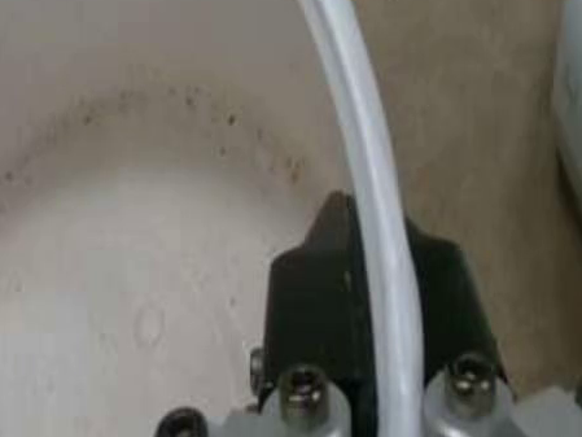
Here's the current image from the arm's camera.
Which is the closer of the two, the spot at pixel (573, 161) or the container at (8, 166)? The container at (8, 166), by the look of it.
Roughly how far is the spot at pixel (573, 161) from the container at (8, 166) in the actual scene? Around 600 mm, point to point.
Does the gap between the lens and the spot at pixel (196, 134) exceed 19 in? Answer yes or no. No.
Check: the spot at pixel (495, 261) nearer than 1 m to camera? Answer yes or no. Yes.
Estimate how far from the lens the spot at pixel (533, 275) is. The camera is 777 mm from the spot at pixel (533, 275).
